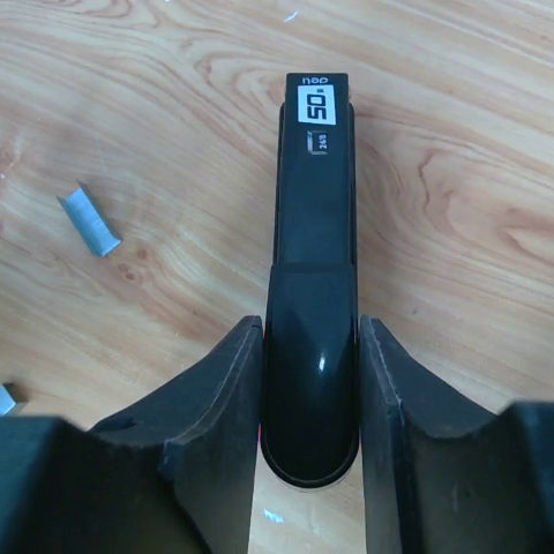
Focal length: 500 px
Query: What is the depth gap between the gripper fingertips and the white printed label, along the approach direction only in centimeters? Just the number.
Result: 7.3
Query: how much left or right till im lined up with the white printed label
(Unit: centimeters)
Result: right: 0.9
